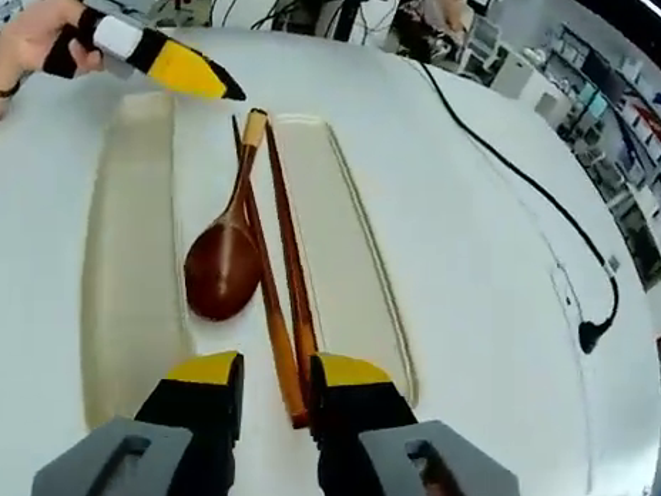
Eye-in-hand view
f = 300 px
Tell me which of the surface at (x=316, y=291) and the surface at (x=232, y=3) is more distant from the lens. Between the surface at (x=316, y=291) and the surface at (x=232, y=3), the one lying at greater depth is the surface at (x=232, y=3).
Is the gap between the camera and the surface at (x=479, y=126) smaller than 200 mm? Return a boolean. False
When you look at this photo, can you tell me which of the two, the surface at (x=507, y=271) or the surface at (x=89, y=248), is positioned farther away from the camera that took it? Between the surface at (x=507, y=271) and the surface at (x=89, y=248), the one lying at greater depth is the surface at (x=507, y=271).
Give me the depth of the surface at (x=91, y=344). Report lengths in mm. The distance between the camera and the surface at (x=91, y=344) comes out to 110 mm.
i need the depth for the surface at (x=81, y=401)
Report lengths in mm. The surface at (x=81, y=401) sits 94 mm from the camera.
